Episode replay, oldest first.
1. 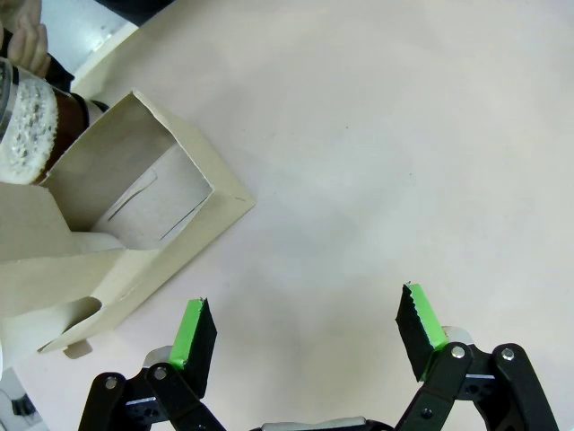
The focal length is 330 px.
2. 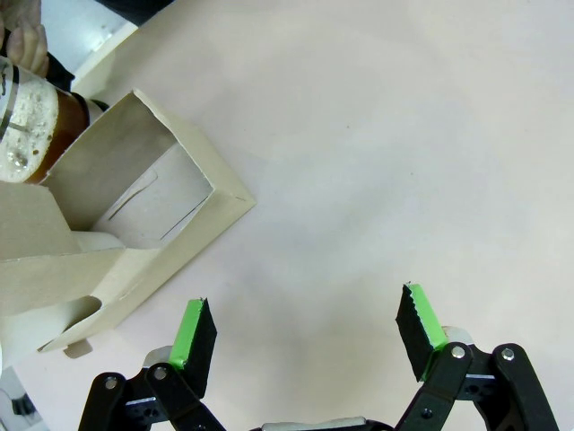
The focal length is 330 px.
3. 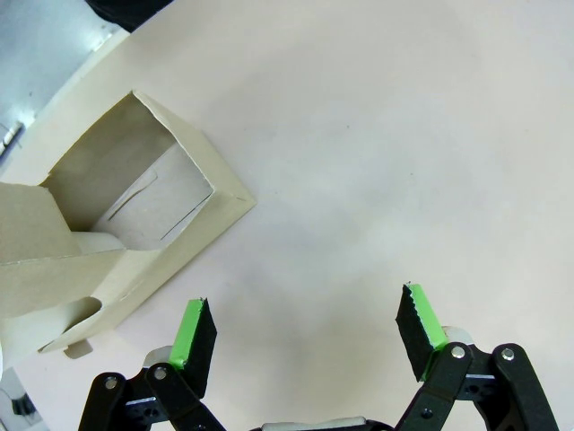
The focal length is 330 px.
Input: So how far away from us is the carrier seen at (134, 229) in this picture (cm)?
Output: about 25.8 cm
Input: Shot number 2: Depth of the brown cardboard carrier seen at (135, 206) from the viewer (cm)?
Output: about 25.9 cm
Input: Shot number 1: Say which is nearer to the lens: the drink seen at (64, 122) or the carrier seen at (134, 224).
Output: the drink
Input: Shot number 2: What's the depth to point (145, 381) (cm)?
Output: about 9.0 cm
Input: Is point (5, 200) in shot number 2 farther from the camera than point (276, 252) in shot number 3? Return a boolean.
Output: false
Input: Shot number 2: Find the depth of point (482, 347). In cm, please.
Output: about 21.2 cm
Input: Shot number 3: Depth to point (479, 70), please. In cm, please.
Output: about 22.3 cm
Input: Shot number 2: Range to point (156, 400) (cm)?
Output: about 8.4 cm
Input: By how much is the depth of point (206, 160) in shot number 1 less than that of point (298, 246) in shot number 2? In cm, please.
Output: 3.9 cm
